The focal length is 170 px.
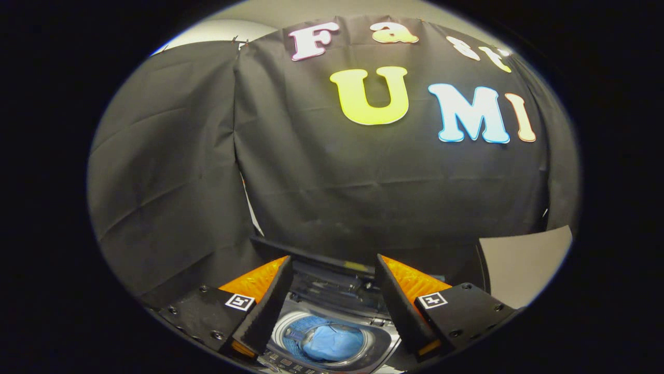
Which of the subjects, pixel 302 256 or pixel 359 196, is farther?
pixel 359 196

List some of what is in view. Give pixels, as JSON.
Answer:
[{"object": "soft blue clothes", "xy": [332, 343]}]

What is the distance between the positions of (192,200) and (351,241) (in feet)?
2.434

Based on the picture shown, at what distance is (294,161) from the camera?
695 mm

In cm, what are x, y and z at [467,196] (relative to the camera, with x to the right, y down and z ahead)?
(58.4, 1.3, 59.5)

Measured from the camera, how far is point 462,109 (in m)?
0.484

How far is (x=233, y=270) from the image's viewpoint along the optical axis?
605mm

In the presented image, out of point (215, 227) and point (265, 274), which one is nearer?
point (265, 274)

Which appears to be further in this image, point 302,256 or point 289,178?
point 289,178

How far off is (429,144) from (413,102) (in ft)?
0.711

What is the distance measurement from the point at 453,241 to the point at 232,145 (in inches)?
45.51

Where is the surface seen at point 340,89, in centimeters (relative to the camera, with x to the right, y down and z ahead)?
(1.4, -50.7, 59.2)

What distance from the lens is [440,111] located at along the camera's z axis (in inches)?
21.01

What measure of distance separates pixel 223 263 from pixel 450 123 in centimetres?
120.9

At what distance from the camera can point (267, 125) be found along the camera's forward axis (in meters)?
0.630

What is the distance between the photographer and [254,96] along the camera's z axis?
57.9 cm

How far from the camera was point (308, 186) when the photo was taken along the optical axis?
2.396ft

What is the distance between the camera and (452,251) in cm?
67.4
